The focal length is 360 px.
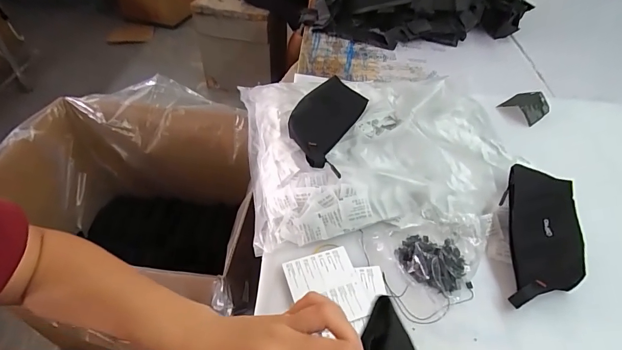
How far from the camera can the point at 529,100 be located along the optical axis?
2.598 ft

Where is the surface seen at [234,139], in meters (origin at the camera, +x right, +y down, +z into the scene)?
(-0.214, -0.100, 1.005)

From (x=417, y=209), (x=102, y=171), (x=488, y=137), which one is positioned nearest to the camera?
(x=417, y=209)

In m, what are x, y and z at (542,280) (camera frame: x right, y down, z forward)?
(0.297, 0.136, 0.463)

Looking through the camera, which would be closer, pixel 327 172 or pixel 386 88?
pixel 327 172

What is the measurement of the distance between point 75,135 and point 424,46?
105.9 cm

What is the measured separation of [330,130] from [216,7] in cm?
158.1

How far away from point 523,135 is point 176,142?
88.2 centimetres

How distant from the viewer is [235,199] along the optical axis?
46.93 inches

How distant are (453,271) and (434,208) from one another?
101 mm

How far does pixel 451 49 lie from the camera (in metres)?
1.025

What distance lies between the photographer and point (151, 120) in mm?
966

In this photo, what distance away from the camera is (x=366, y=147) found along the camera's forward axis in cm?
56.6

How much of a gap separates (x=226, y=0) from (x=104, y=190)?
3.794 ft

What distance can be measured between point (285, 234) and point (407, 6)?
791 millimetres

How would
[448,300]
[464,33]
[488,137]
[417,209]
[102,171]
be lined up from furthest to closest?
[102,171]
[464,33]
[488,137]
[417,209]
[448,300]

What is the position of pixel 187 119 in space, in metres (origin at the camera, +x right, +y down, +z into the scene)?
(-0.344, -0.155, 0.999)

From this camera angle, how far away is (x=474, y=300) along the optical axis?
473 millimetres

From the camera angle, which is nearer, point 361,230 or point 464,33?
point 361,230

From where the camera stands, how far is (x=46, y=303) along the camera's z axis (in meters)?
0.326

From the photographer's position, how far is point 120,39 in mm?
2487

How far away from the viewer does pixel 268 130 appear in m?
0.607

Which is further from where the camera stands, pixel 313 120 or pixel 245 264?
pixel 245 264
